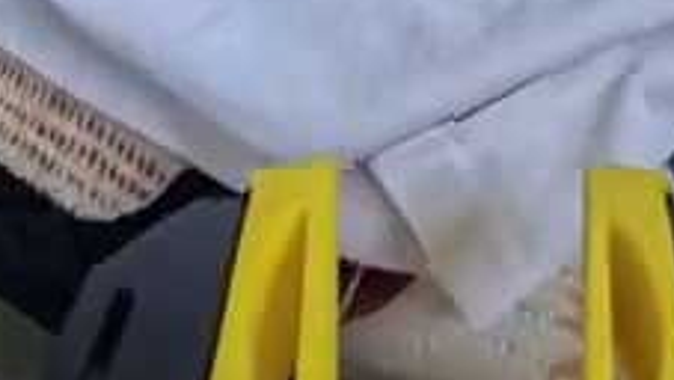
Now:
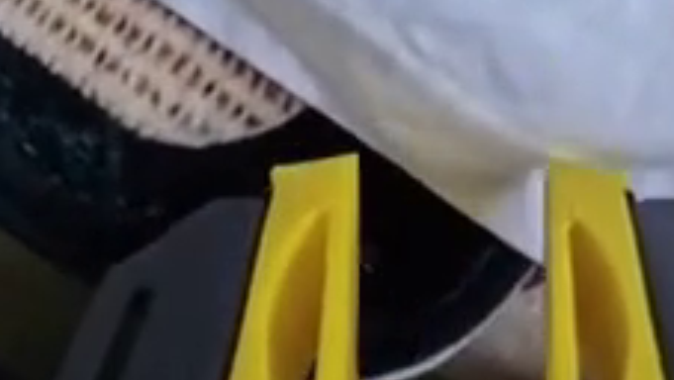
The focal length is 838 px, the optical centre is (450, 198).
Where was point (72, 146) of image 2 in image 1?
[35, 230]
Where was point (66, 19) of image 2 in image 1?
[19, 134]
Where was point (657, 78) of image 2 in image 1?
[417, 104]
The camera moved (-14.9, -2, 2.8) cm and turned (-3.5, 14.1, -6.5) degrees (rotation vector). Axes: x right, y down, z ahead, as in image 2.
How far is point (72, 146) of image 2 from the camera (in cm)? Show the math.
Match in image 1: (35, 230)
Lens distortion: too large to triangulate
Estimated depth: about 28.0 cm
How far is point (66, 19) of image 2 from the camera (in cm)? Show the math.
Match in image 1: (19, 134)
Lens distortion: too large to triangulate
Estimated depth: about 27.9 cm
